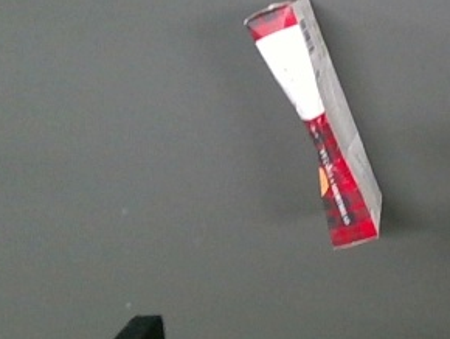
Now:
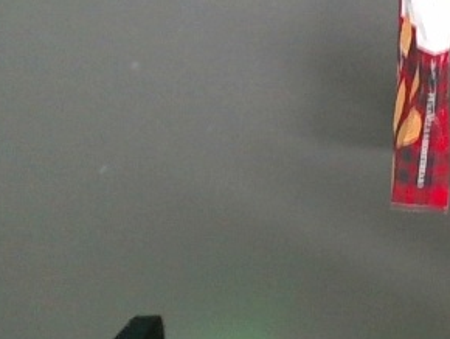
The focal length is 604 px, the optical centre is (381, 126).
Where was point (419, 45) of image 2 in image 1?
[301, 117]
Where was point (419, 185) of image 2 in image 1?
[347, 224]
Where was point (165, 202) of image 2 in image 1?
[184, 315]
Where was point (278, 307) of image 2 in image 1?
out of view
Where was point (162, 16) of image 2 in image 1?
[131, 165]
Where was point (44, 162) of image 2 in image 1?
[81, 314]
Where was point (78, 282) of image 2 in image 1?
out of view
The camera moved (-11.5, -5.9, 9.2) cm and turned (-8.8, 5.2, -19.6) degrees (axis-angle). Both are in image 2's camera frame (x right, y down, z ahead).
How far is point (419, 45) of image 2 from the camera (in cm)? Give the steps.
In image 1: (301, 117)
Lens distortion: small
Corrected for the turn = (301, 117) rotated by (8.8, -5.2, 19.6) degrees = (267, -13)
Parallax in x = 267 - 419 = -152 px
Pixels from centre = 267 - 381 = -114 px
Depth = (focal length × move right - pixels from centre × move ahead) / parallax = (604 × (-11.5) - (-114) × 9.2) / (-152) = (-6946 - (-1048.8)) / (-152) = -5897.2 / (-152) = 38.8 cm
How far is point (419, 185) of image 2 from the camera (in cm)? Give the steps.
In image 1: (347, 224)
Lens distortion: small
Corrected for the turn = (347, 224) rotated by (8.8, -5.2, 19.6) degrees = (278, 106)
Parallax in x = 278 - 419 = -141 px
Pixels from centre = 278 - 381 = -103 px
Depth = (focal length × move right - pixels from centre × move ahead) / parallax = (604 × (-11.5) - (-103) × 9.2) / (-141) = (-6946 - (-947.6)) / (-141) = -5998.4 / (-141) = 42.5 cm
